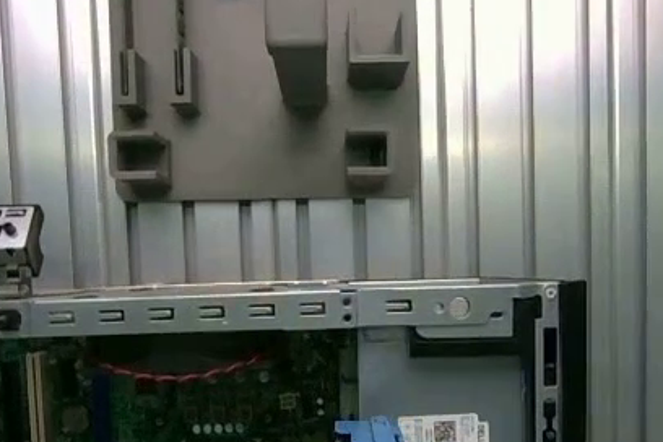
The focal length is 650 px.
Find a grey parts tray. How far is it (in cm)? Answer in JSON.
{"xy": [280, 91], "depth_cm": 40.7}
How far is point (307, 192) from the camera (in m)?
0.443
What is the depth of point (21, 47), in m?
0.441
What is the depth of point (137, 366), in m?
0.292
